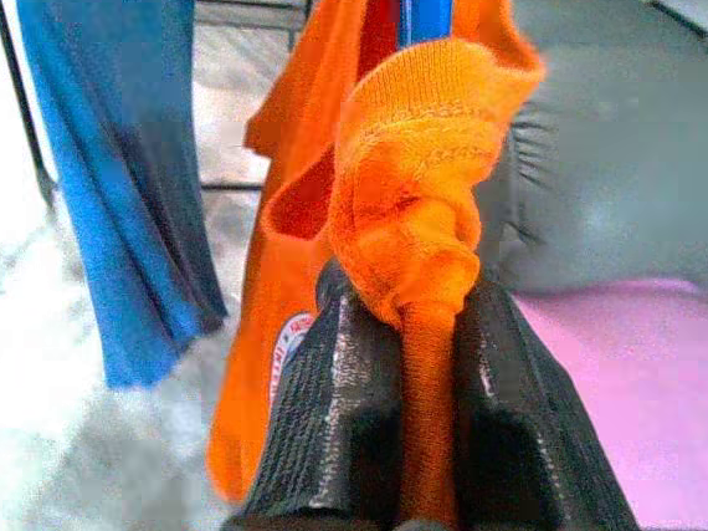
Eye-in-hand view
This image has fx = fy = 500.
Judging by depth only, is the surface at x=425, y=250 nearer to the viewer than the surface at x=526, y=134?
Yes
From this vantage point, how far off is the surface at x=51, y=92? (in centimeters) Roughly is fine.
33 cm
I'd like the distance from the camera to the surface at x=580, y=299. (in centimeters) Roughly is fine.
43 cm
